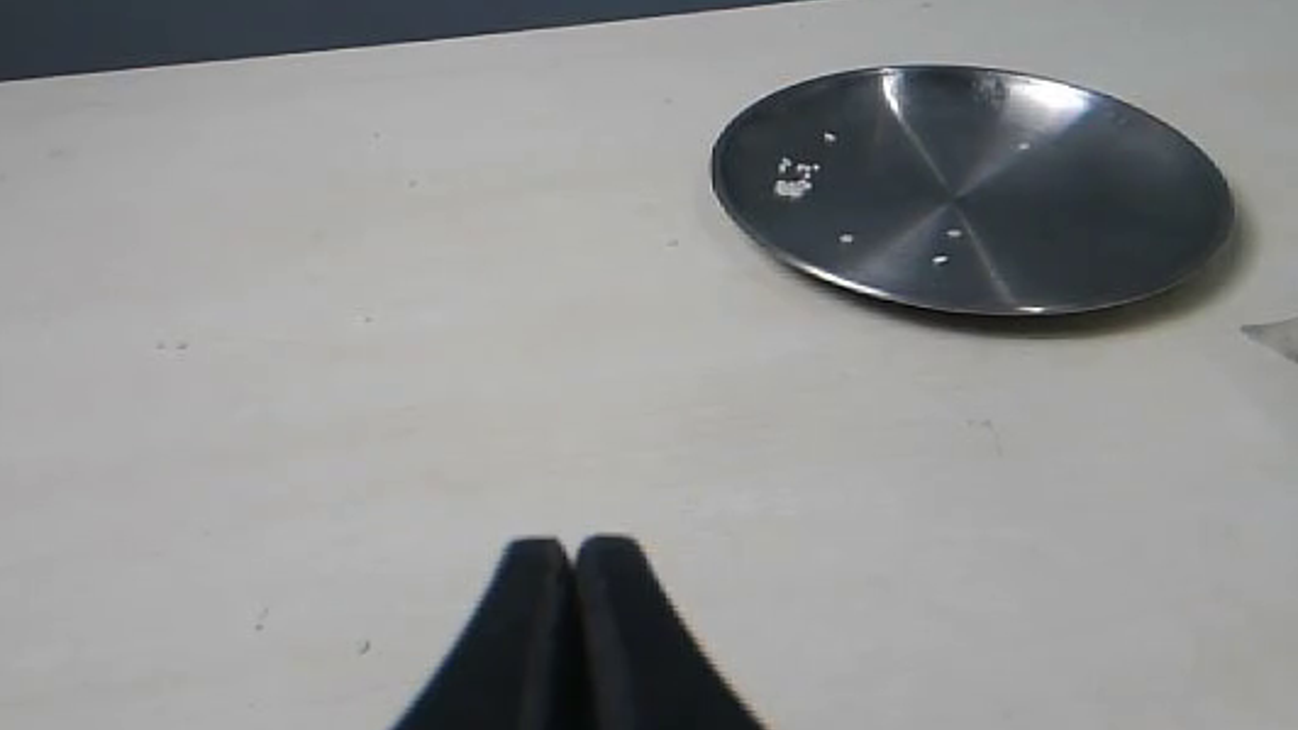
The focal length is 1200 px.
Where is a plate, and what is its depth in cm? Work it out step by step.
Location: (974, 189)
Edge pixels: (716, 191), (1230, 191)
Apparent size = 1230 - 716 = 514 px
Actual size ≈ 19.7 cm
Depth = focal length * actual size / apparent size = 1200 * 19.7 / 514 = 46.0 cm
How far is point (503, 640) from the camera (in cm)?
9.4
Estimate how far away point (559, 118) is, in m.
0.577
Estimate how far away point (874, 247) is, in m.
0.467
